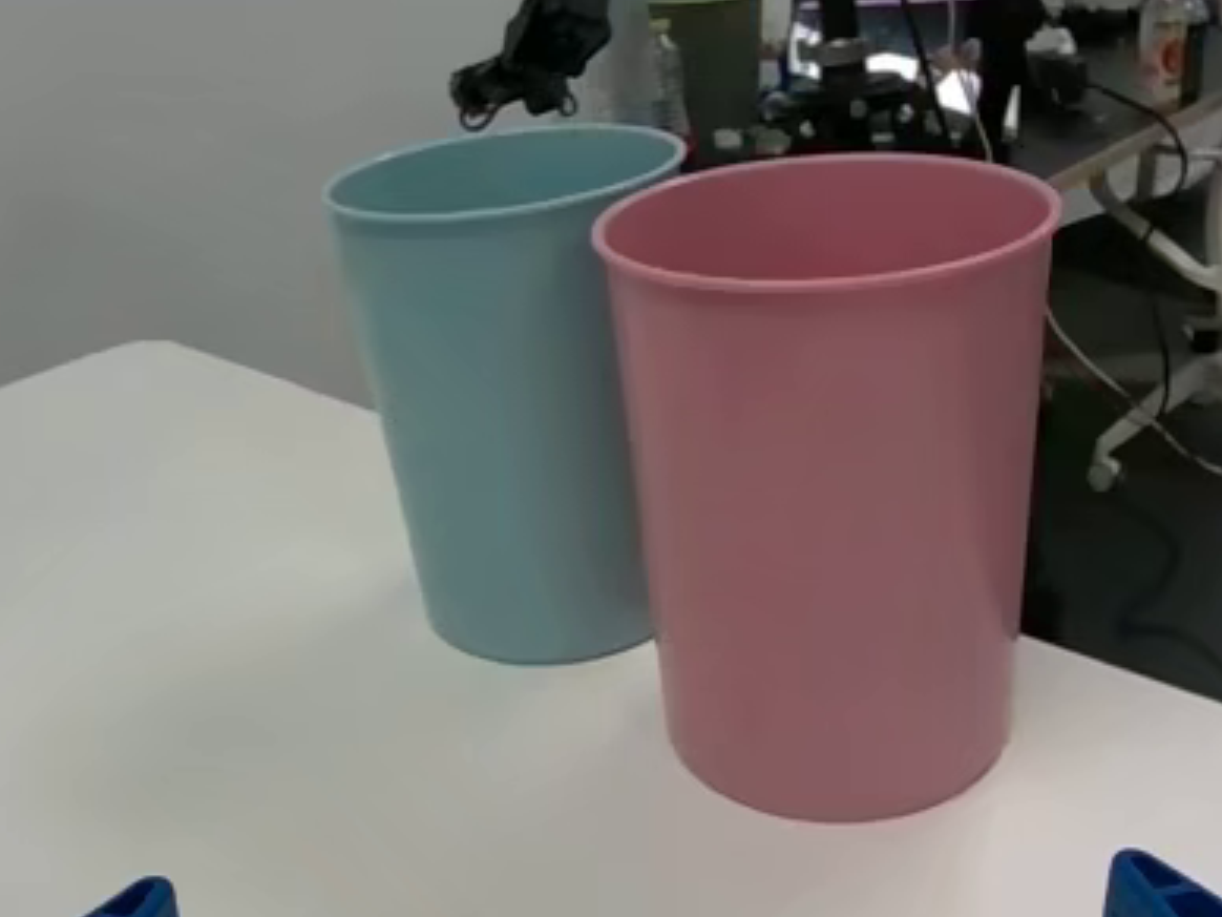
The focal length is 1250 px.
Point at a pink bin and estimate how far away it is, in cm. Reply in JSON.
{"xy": [829, 426], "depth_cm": 39.9}
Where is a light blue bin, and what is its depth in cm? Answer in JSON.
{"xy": [483, 329], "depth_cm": 51.2}
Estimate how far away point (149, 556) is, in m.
0.74
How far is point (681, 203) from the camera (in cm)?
49.4
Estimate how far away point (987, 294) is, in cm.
38.3
